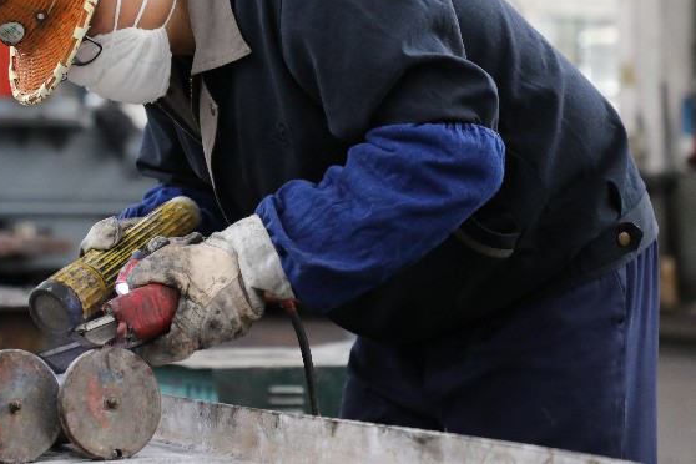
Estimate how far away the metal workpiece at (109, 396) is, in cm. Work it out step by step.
Edges: (109, 346), (109, 460)
Real span ≈ 13.1 cm
Span in pixels = 460 - 346 = 114 px
Focal length ≈ 3000 px
Depth = focal length · real span / span in pixels = 3000 · 13.1 / 114 = 344.7 cm
